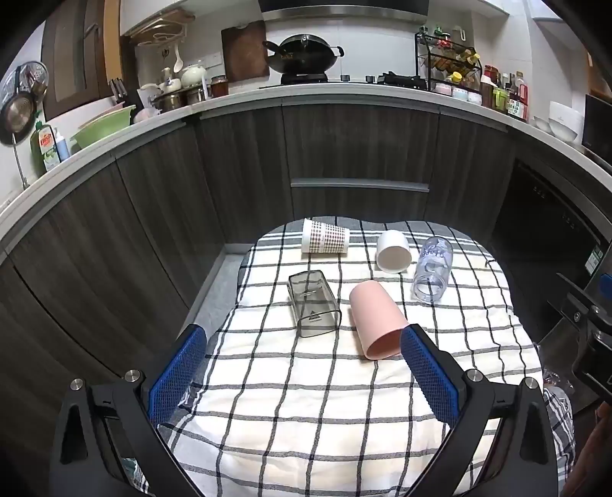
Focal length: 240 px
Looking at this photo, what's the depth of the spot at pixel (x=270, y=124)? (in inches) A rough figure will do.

31

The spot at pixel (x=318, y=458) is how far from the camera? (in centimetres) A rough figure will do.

21

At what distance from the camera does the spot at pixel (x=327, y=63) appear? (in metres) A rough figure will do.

0.77

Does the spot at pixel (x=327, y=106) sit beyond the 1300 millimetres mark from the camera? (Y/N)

N.

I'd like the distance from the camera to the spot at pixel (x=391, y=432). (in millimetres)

225

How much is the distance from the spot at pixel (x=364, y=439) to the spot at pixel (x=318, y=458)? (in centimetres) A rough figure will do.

6

